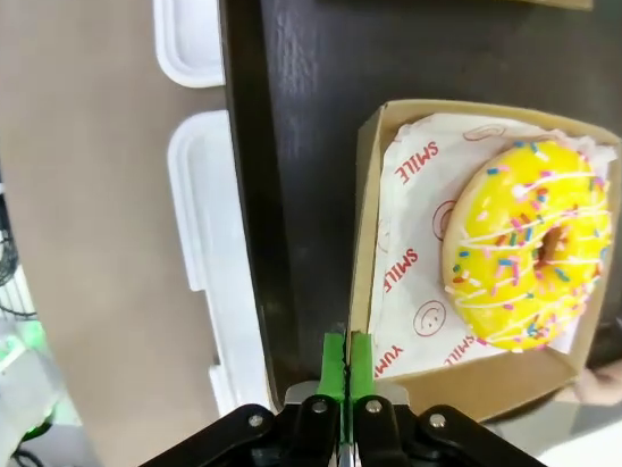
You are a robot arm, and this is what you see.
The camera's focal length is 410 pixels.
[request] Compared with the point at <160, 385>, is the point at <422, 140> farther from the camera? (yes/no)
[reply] No
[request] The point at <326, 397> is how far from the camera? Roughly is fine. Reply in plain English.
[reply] Depth: 0.11 m.
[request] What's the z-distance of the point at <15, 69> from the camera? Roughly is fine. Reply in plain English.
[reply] I'd estimate 0.37 m.
